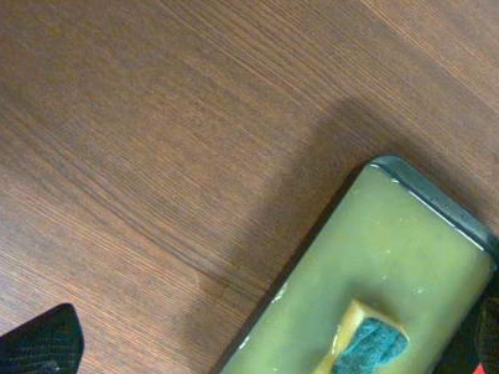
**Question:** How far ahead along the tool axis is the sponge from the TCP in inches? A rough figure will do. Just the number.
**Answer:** 7

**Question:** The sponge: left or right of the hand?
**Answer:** right

